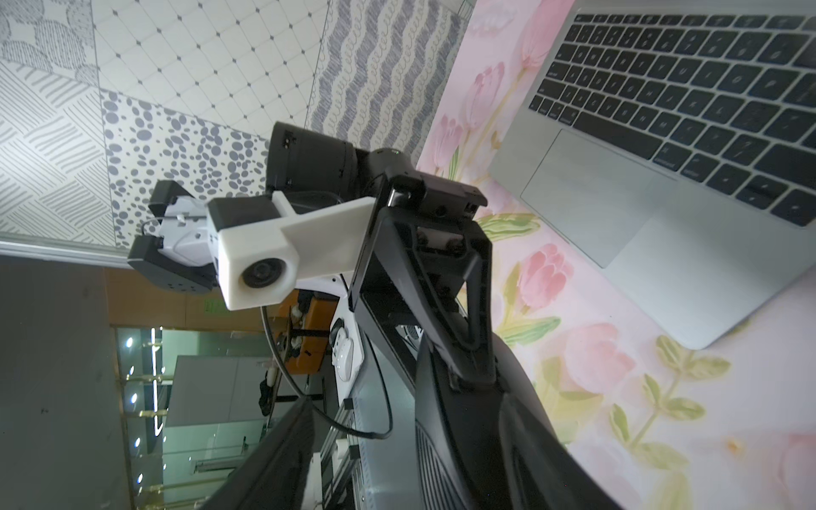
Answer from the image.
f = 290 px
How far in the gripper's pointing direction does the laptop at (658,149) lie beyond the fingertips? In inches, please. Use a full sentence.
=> Looking down the gripper's axis, the fingertips are behind the laptop at (658,149) by 7.5 inches.
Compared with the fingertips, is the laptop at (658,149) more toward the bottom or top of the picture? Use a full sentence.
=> The laptop at (658,149) is nearer the top of the picture than the fingertips.
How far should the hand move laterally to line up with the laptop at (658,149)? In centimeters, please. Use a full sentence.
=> Measured left/right from the fingertips, the laptop at (658,149) sits 21.3 centimeters right.
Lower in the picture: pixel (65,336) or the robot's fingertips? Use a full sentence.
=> The robot's fingertips are lower in the picture.
